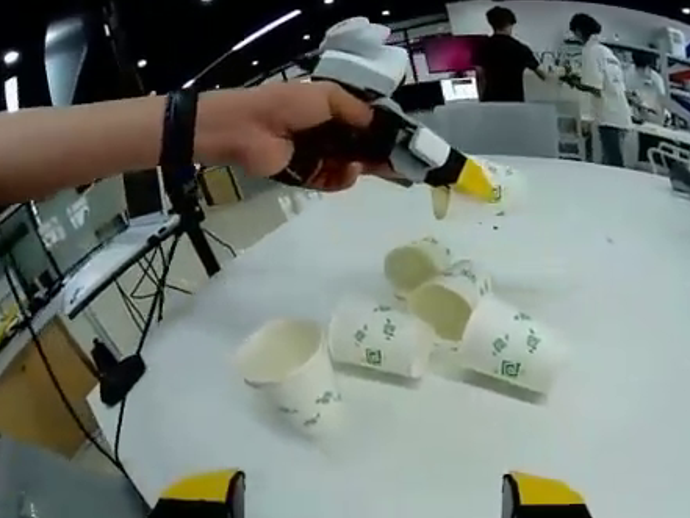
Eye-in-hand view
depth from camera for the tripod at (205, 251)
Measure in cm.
The depth is 72.0 cm.
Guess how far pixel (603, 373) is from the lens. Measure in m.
Roughly 0.217 m from the viewpoint.
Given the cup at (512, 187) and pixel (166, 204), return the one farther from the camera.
Farther: pixel (166, 204)
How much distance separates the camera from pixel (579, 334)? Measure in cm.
It's 26.6 cm away.
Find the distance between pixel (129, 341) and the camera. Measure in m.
1.902 m, roughly.
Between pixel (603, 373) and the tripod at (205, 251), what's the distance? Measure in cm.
About 76.1 cm.
